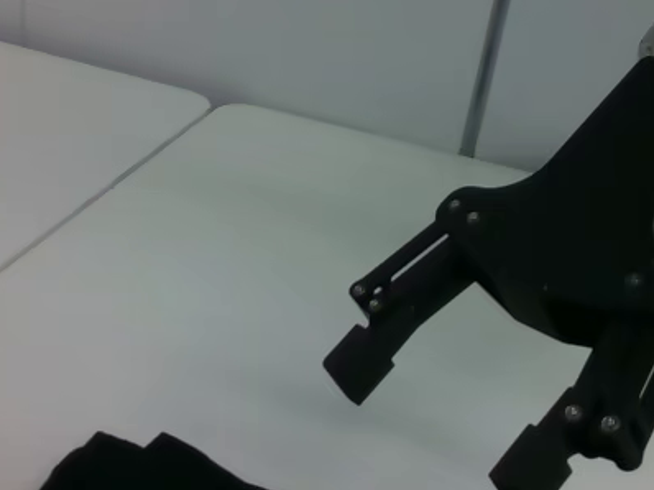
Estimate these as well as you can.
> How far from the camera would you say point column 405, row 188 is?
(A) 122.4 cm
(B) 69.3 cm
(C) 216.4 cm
B
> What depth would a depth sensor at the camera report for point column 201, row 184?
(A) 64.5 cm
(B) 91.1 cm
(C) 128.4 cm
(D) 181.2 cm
A
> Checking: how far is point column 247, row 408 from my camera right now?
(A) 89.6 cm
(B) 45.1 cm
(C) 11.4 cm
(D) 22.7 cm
B
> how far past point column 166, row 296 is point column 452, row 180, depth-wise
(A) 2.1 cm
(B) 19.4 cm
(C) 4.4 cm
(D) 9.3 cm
B
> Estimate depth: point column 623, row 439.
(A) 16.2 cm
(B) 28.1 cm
B
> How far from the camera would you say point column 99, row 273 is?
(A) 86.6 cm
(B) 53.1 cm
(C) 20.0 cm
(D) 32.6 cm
B
